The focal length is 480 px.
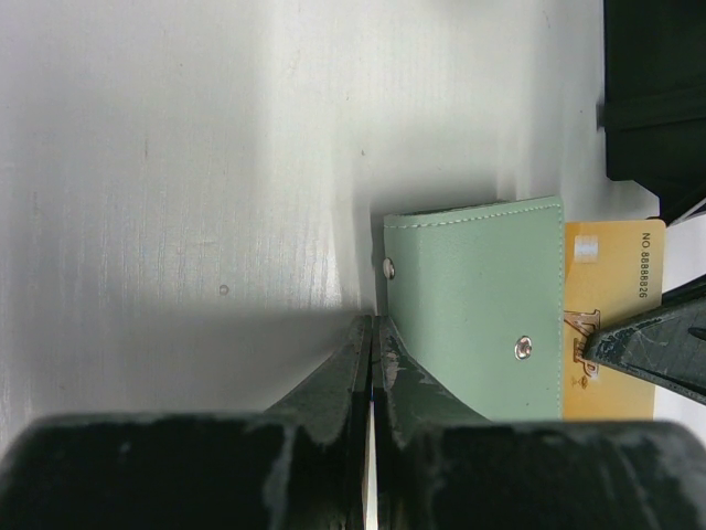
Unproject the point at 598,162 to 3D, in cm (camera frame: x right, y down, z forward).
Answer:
(12.8, -5.3, 24.0)

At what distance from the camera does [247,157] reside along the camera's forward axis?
5.01 inches

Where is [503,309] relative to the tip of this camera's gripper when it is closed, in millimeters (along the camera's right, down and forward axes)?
(44, -4, 6)

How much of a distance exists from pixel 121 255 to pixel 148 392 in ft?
0.108

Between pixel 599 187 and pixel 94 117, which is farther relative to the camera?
pixel 599 187

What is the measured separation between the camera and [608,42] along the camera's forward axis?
0.235 metres

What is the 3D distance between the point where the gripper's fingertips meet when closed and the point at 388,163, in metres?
0.053

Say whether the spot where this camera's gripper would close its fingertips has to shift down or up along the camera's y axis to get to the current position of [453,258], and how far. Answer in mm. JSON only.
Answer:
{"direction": "up", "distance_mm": 21}

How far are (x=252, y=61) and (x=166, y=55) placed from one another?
0.022 metres

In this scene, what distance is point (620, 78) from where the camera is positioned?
23.1 centimetres

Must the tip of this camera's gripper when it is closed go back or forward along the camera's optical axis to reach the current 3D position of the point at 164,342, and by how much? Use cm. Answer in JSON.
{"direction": "back", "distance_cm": 3.2}

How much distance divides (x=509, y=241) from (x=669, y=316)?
0.071 metres

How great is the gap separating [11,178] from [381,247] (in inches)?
3.83

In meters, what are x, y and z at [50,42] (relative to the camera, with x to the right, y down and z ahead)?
(-0.062, -0.046, 0.101)

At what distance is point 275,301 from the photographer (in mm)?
134

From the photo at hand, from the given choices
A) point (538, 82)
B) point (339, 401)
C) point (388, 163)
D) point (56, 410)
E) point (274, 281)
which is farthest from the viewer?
point (538, 82)

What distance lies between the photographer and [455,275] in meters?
0.144

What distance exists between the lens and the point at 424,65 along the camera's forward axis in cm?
16.3

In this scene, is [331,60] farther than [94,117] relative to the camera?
Yes

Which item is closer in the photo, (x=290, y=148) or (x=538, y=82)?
(x=290, y=148)

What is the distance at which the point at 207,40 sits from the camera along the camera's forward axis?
12.0 centimetres

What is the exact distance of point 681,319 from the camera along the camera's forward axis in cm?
16.6

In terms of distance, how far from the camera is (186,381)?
0.120 metres

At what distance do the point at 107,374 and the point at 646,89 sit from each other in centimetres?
24.9

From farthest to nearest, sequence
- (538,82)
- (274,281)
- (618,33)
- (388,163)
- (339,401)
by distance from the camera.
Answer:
(618,33) > (538,82) > (388,163) > (274,281) > (339,401)

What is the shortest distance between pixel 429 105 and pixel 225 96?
2.94 inches

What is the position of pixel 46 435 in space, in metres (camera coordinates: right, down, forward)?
(-0.021, 0.012, 0.034)
